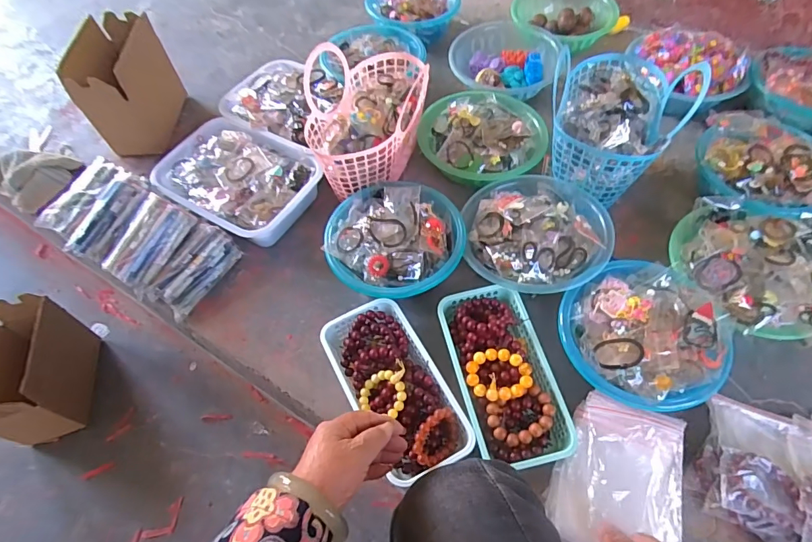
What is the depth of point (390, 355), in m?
0.612
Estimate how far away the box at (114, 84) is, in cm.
90.6
